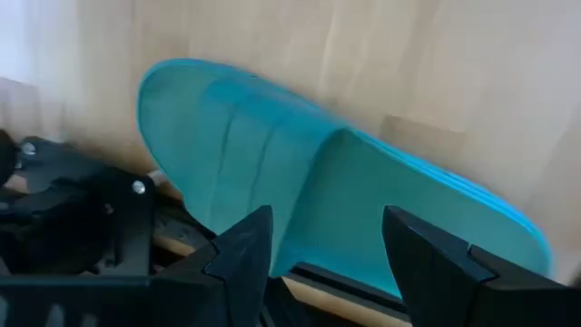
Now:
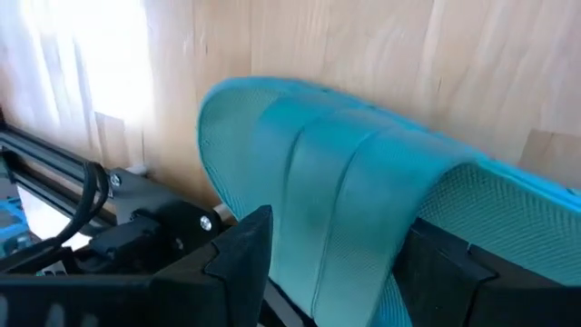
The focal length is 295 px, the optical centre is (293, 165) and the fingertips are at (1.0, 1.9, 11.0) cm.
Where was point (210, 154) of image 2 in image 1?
[148, 124]
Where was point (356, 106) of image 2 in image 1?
[276, 91]
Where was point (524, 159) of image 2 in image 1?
[381, 134]
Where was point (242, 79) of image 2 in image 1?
[183, 61]
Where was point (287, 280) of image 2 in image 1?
[218, 226]
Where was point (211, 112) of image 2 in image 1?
[152, 87]
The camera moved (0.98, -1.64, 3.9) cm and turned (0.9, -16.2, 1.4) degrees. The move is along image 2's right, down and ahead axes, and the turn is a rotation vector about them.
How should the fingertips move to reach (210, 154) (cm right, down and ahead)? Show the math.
Match in image 1: (148, 124)
Lens distortion: small
Without the rotation = (148, 124) rotated by (-0.9, 16.2, -1.4) degrees = (240, 134)
Shift in x = 240 - 210 = 30 px
Pixels from centre = 240 - 293 = -53 px
Depth = (focal length · move right - pixels from centre · move ahead) / shift = (295 · 0.98 - (-53) · 3.9) / 30 = (289.1 - (-206.7)) / 30 = 495.8 / 30 = 16.5 cm
Right of the camera = (x - centre x) · depth / focal length = (210 - 293) · 16.5 / 295 = -4.6 cm
Down from the camera = (y - centre y) · depth / focal length = (154 - 165) · 16.5 / 295 = -0.6 cm
Offset = (right, down, depth) - fingertips = (-4.6, -0.6, 16.5) - (1.0, 1.9, 11.0) = (-5.6, -2.5, 5.5) cm
Between the fingers? no
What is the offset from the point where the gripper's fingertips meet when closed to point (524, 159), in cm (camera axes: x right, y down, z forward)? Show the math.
Match in image 1: (381, 134)
Lens distortion: small
Without the rotation = (381, 134) rotated by (-0.9, 16.2, -1.4) degrees = (482, 131)
Shift in x = 482 - 524 = -42 px
Pixels from centre = 482 - 293 = 189 px
Depth = (focal length · move right - pixels from centre · move ahead) / shift = (295 · 0.98 - 189 · 3.9) / (-42) = (289.1 - 737.1) / (-42) = -448 / (-42) = 10.7 cm
Right of the camera = (x - centre x) · depth / focal length = (524 - 293) · 10.7 / 295 = 8.4 cm
Down from the camera = (y - centre y) · depth / focal length = (159 - 165) · 10.7 / 295 = -0.2 cm
Offset = (right, down, depth) - fingertips = (8.4, -0.2, 10.7) - (1.0, 1.9, 11.0) = (7.4, -2.1, -0.3) cm
Between the fingers? no
